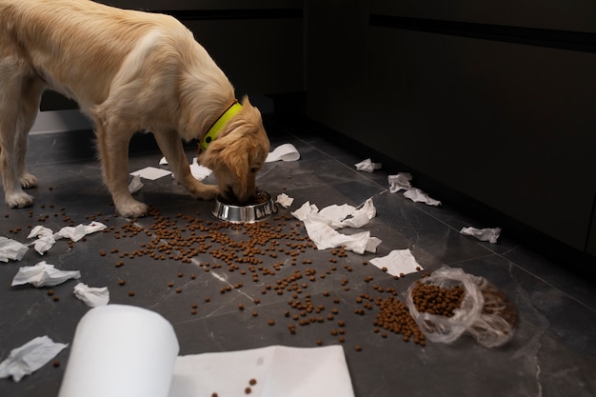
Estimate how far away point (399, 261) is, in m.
2.60
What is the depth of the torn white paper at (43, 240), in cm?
279.2
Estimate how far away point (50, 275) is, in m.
2.41
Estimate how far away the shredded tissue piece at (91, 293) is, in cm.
228.9
